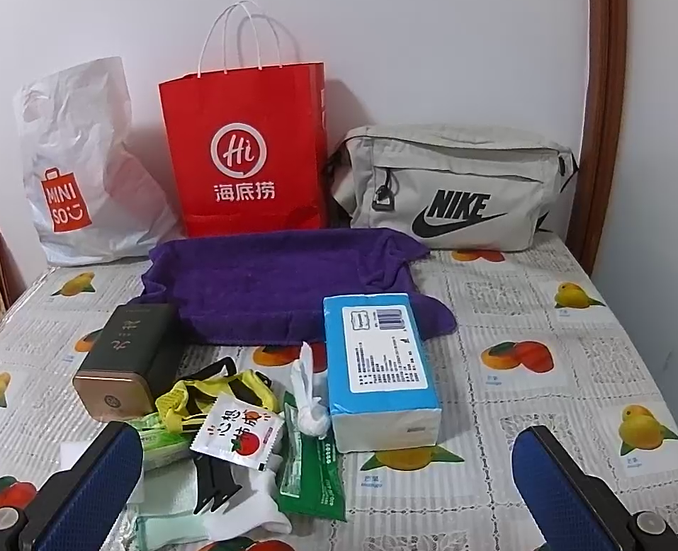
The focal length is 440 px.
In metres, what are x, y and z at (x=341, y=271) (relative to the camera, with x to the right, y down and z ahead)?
(0.004, -0.005, 0.605)

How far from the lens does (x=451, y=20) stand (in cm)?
62.1

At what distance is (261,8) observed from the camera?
2.016ft

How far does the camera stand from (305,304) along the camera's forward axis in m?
0.538

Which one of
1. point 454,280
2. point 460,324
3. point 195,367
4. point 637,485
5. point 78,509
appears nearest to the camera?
point 78,509

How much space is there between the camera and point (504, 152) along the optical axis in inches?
24.00

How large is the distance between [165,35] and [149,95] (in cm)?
11.6

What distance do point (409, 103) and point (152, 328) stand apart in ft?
1.782

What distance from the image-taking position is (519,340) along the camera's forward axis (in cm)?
47.2

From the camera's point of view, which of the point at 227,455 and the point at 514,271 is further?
the point at 514,271

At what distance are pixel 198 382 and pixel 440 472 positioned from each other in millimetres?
234

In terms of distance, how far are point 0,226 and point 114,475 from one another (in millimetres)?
1047

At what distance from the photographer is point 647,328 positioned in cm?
59.0

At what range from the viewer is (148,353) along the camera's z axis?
380mm

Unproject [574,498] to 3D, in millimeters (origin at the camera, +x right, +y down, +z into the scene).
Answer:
(49, 45, 72)

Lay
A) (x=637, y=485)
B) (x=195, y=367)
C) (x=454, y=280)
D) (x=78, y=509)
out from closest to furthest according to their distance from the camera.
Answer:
1. (x=78, y=509)
2. (x=637, y=485)
3. (x=195, y=367)
4. (x=454, y=280)

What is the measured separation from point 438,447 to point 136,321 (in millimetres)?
322

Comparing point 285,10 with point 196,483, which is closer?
point 196,483

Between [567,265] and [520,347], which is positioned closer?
[520,347]

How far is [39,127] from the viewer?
1.672ft

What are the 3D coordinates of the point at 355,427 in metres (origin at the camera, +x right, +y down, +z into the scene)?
(0.013, 0.121, 0.333)

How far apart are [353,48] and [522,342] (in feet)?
1.704

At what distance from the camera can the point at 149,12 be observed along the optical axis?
60.5 cm
